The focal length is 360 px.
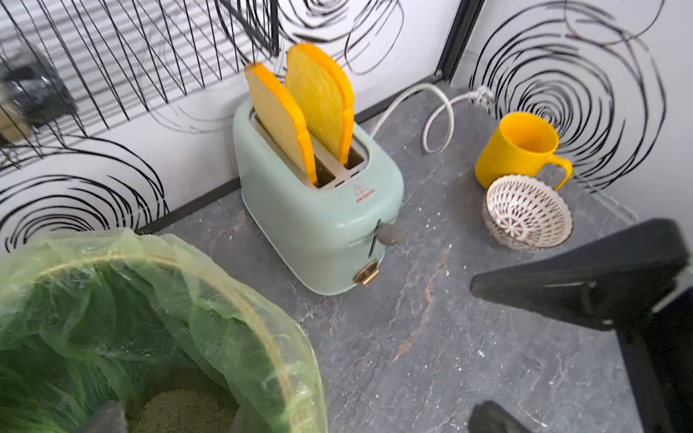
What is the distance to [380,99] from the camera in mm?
729

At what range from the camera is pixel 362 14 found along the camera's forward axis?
21.88 inches

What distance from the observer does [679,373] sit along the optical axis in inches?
6.90

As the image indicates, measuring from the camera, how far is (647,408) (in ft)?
0.60

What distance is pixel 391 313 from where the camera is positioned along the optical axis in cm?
49.2

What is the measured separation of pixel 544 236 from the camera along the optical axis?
1.819ft

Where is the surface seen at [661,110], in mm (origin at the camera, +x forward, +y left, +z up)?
(584, -443, 144)

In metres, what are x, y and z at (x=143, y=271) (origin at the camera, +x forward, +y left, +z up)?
(0.206, 0.125, -0.032)

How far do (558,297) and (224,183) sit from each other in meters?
0.51

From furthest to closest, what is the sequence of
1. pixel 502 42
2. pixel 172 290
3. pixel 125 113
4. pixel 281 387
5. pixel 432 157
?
pixel 502 42
pixel 432 157
pixel 125 113
pixel 172 290
pixel 281 387

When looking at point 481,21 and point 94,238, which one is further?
point 481,21

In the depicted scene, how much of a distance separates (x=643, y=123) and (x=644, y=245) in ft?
1.84

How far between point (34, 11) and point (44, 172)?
0.609 ft

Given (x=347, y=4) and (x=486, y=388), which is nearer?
(x=486, y=388)

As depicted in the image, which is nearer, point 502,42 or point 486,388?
point 486,388

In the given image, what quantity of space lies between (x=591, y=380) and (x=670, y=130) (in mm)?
360

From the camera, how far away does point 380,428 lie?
1.377 feet

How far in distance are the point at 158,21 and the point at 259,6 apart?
126 millimetres

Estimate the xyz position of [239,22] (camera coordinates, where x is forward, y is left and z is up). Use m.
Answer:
(0.429, 0.134, 0.225)

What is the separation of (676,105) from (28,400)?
804 millimetres

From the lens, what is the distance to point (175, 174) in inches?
20.22

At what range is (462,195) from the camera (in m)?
0.61

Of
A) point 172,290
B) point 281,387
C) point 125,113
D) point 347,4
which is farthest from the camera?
point 347,4
